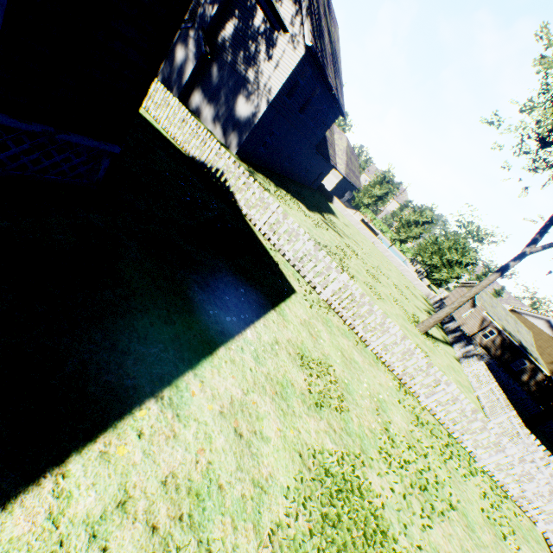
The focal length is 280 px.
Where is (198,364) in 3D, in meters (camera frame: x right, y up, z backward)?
(-1.26, -1.42, -4.47)

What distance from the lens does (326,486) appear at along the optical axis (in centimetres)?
443

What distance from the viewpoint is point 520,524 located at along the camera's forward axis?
8.21 metres

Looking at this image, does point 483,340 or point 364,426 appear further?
point 483,340

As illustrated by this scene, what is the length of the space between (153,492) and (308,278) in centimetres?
794

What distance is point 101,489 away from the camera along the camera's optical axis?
2.69 metres

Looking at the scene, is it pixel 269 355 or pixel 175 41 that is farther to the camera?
pixel 175 41

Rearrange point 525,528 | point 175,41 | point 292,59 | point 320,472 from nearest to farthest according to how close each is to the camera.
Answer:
point 320,472
point 525,528
point 292,59
point 175,41

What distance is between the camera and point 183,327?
480 cm

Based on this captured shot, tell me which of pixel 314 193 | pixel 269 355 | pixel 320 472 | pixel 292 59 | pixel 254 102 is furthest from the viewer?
pixel 314 193

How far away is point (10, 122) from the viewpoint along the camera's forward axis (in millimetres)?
3861

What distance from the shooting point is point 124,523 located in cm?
263

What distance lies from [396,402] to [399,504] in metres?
3.28

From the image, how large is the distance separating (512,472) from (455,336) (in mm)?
15509

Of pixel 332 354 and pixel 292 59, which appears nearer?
pixel 332 354

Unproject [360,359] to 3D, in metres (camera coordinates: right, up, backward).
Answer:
(2.66, -2.63, -8.73)

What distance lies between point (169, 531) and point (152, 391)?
1480mm

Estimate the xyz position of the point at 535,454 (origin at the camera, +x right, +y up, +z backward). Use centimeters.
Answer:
(991, -680, -1059)

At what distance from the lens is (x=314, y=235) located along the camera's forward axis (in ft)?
54.3

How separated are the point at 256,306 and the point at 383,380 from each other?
5047 mm

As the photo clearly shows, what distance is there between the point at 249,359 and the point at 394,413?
5.05 metres

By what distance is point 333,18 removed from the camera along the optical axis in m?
21.2

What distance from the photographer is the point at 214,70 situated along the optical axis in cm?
1683
